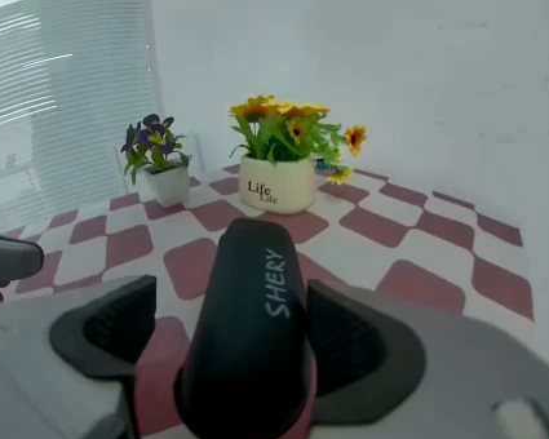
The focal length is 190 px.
Operator: depth from camera for the surface at [363, 43]
Reply in plain English.
Robot: The distance from the camera to the surface at [363, 43] comes out to 305 mm.
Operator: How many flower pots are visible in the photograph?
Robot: Two flower pots are visible.
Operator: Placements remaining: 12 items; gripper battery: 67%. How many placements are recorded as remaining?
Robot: There are 12 items remaining to be placed.
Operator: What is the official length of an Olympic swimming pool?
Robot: 50 metres
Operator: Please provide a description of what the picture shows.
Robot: The picture shows a gripper holding a dark, rounded object marked with lettering above a checked surface, with potted flowers standing near a pale wall.
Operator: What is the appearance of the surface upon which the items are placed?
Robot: The surface has a checked pattern of white and dull reddish squares.
